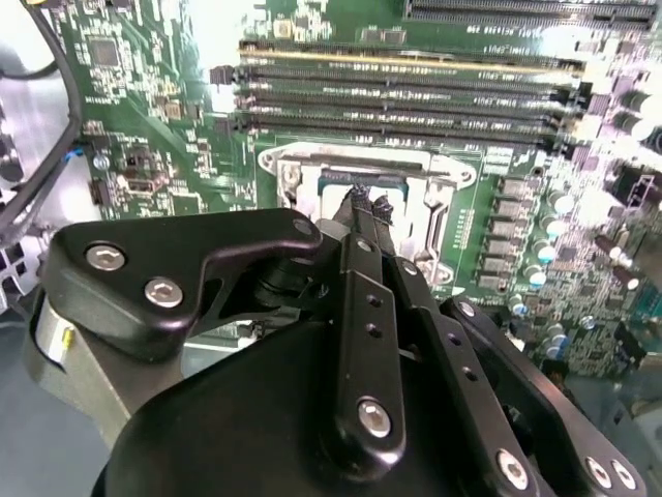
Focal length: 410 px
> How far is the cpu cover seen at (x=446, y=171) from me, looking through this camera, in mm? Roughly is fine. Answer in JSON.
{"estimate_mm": 190}
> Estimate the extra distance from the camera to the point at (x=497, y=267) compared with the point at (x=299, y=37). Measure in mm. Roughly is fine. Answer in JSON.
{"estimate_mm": 35}
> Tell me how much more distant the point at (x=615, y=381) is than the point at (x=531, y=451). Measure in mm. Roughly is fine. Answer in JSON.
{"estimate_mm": 152}
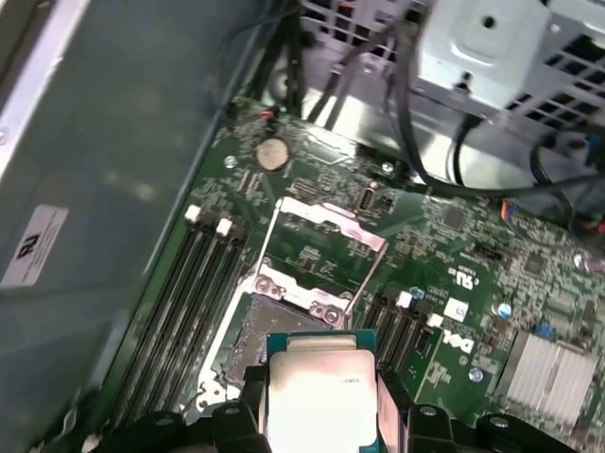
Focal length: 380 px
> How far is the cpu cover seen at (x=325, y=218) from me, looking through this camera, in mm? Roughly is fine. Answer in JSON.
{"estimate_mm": 238}
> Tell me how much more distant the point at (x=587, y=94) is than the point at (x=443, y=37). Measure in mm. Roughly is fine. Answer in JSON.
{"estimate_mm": 44}
